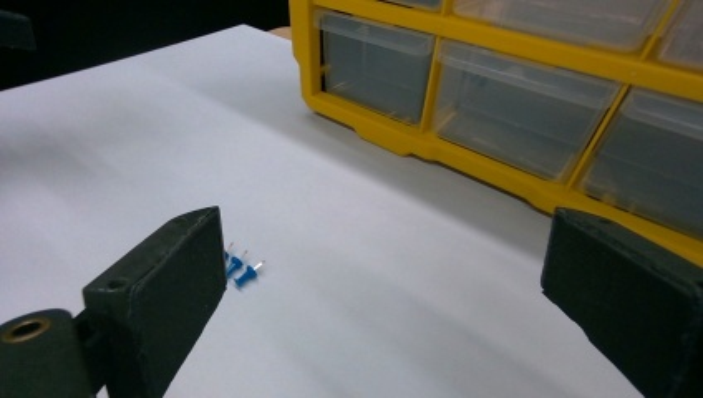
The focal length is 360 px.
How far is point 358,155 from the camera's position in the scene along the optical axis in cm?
33.0

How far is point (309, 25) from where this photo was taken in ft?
1.039

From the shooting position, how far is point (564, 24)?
0.695ft

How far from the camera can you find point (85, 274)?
0.227 metres

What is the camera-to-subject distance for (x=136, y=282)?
0.201ft

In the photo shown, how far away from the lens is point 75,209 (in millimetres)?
270

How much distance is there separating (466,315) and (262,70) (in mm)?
390

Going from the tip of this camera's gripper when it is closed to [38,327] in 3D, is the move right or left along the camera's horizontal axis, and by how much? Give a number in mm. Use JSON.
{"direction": "left", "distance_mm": 59}

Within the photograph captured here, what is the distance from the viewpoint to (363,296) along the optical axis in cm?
22.0

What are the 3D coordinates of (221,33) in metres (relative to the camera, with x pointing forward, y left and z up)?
(0.568, 0.205, 0.261)

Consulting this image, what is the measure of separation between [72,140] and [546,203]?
41.8 centimetres

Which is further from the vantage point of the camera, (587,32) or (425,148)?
(425,148)

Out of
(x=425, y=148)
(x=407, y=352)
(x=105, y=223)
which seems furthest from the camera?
(x=425, y=148)

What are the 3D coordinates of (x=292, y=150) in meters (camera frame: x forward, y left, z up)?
(0.334, 0.054, 0.045)

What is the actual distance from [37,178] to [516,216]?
0.387 m

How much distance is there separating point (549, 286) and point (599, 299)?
0.016 m

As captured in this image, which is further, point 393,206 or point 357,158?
point 357,158

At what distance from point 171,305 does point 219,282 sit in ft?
0.070

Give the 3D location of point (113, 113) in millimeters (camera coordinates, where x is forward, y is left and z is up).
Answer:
(377, 250, 90)

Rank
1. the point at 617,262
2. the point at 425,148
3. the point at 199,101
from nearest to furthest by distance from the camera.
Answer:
1. the point at 617,262
2. the point at 425,148
3. the point at 199,101

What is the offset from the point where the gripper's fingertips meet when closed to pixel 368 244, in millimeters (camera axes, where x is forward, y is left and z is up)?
(139, -4, -25)

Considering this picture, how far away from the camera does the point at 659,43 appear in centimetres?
19.0

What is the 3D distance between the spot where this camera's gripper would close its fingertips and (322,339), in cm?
11.5

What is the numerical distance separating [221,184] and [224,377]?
0.157 metres

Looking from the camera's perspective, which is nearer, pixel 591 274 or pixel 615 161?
pixel 591 274

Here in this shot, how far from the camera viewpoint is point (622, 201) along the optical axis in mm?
246

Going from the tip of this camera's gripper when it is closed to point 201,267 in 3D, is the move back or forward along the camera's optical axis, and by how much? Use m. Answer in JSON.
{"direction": "back", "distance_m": 0.030}
